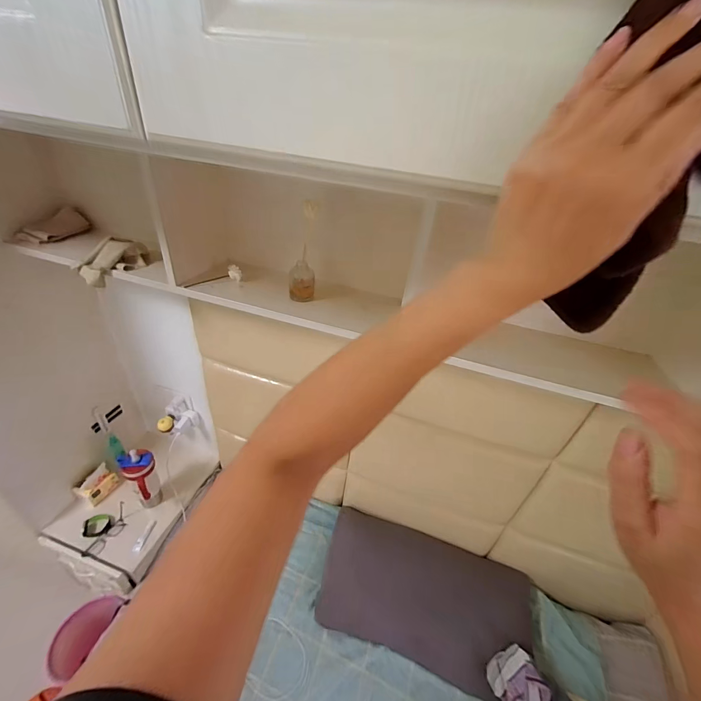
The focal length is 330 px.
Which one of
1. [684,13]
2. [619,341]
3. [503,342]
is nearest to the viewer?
[684,13]

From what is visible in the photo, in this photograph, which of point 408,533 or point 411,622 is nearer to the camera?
point 411,622

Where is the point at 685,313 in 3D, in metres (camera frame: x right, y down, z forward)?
(0.713, -0.078, 0.695)

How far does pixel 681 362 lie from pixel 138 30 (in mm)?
1015

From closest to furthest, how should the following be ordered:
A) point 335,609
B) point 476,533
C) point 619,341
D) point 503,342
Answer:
point 619,341 < point 503,342 < point 335,609 < point 476,533

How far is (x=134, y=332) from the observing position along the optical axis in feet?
4.256

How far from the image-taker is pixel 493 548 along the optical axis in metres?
1.228

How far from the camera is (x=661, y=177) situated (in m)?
0.161

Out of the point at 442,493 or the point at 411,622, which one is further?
the point at 442,493

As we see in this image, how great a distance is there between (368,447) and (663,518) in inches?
47.35

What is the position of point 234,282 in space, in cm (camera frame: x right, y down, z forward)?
(-29.0, -16.9, 81.4)

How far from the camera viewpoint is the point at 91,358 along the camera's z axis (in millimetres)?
1190

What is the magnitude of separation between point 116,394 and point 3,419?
0.318 metres

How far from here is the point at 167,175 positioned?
673 mm

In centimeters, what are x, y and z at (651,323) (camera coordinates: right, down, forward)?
(69.4, -6.3, 75.4)

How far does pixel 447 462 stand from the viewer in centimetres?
130.8

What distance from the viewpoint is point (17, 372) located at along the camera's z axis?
98.5 centimetres

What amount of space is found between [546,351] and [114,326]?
1.479 meters

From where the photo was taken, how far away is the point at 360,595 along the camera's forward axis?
1.169 m

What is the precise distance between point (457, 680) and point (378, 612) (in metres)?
0.286

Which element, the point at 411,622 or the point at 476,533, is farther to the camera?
the point at 476,533

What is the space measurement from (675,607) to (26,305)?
4.541ft

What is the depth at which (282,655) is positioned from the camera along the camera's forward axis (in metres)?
1.016
